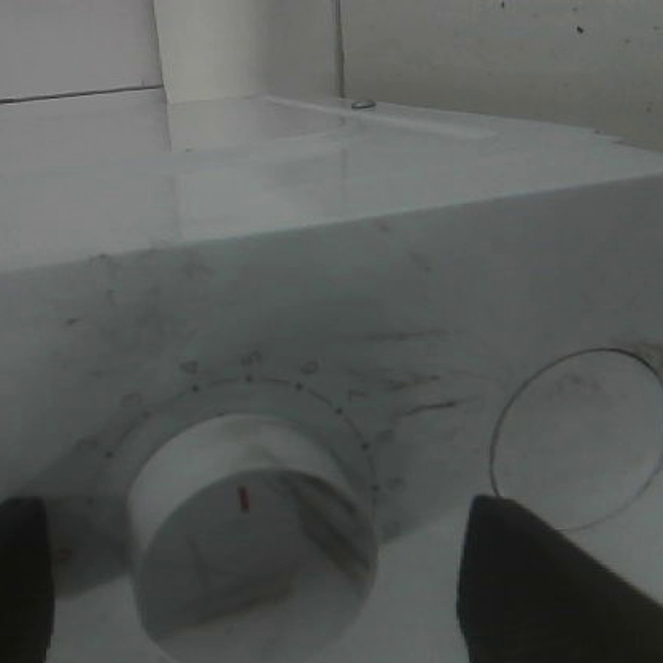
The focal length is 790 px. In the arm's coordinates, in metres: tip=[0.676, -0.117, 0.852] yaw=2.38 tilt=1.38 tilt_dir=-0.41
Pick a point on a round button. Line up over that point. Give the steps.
Round button: at (581, 436)
Where the gripper would land: (250, 556)
Offset right in the image ≈ -0.012 m, ignoring height (the point only appears right of the landing spot because of the viewpoint)
Offset up in the image ≈ 0.001 m
Image right, in the arm's axes = (cos(yaw), sin(yaw)) = (cos(2.38), sin(2.38)) = (-0.724, 0.690)
Image up, in the arm's axes = (-sin(yaw), cos(yaw)) = (-0.690, -0.724)
Move = offset right × image right + offset up × image up = -0.012 × (-0.724, 0.690) + 0.001 × (-0.690, -0.724) = (0.008, -0.009) m
New position = tip + move = (0.676, -0.117) + (0.008, -0.009) = (0.684, -0.126) m
Length of the move = √(0.008² + (-0.009)²) = 0.012 m
Lined up to begin with (within 0.02 m)? 0.012 < 0.02, so yes
